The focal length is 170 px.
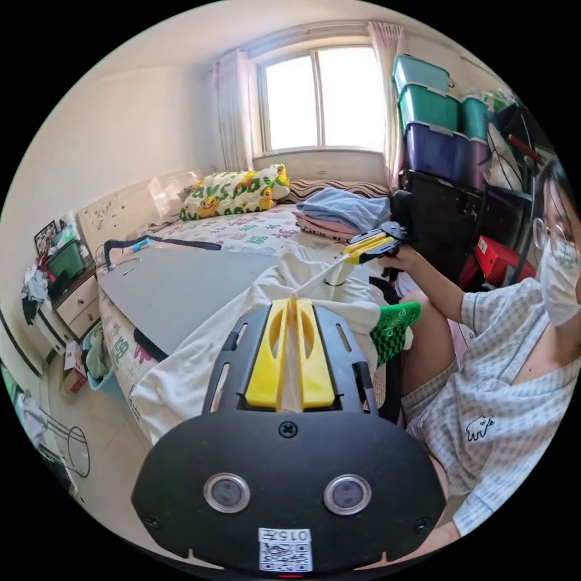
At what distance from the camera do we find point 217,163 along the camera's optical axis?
2.185m

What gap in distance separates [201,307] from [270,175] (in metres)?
1.661

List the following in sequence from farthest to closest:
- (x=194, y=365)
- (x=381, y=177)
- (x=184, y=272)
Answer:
(x=381, y=177), (x=184, y=272), (x=194, y=365)

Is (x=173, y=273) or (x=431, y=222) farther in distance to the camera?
(x=431, y=222)

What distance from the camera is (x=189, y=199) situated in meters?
1.586

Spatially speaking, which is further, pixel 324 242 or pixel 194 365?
pixel 324 242

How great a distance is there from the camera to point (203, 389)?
11.15 inches

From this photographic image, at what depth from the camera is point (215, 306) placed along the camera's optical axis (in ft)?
1.572

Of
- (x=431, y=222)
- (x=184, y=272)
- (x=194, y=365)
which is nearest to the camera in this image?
(x=194, y=365)

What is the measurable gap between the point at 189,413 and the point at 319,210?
3.198 ft

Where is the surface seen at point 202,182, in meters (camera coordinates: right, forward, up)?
(-1.111, 1.650, 1.405)

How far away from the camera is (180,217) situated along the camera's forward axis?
5.487 feet

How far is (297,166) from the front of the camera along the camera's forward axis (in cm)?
186.5

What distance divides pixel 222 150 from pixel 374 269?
2.940 meters

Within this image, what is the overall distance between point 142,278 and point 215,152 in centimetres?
272.4

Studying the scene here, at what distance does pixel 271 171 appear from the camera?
1.520 meters

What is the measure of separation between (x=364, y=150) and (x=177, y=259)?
2167 mm

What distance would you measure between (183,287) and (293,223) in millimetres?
824

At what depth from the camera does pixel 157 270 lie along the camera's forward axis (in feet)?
2.426

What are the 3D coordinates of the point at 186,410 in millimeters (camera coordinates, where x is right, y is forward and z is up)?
(-202, 243, -220)

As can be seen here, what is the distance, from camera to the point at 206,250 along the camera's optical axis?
84.3 cm

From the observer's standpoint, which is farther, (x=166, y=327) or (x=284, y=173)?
(x=284, y=173)

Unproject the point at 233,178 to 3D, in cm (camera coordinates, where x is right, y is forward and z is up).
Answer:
(-67.5, 160.7, 135.2)
